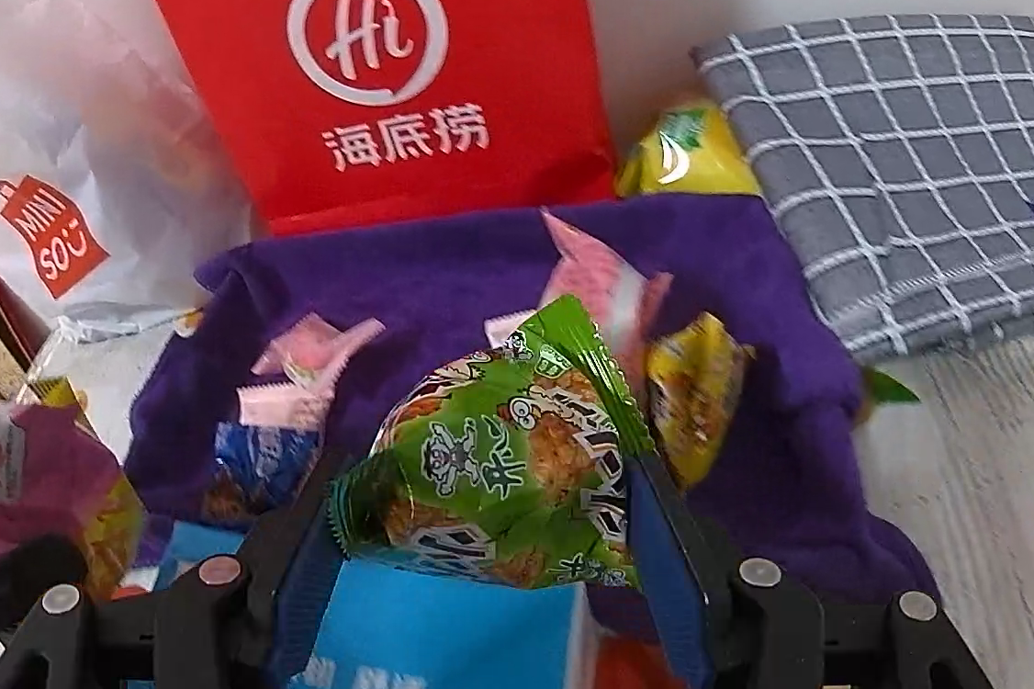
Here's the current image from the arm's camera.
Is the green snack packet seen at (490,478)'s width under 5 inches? yes
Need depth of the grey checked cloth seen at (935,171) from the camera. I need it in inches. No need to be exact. approximately 10 inches
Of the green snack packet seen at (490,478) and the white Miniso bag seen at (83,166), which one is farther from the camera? the white Miniso bag
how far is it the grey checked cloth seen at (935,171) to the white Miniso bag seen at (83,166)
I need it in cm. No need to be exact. approximately 52 centimeters
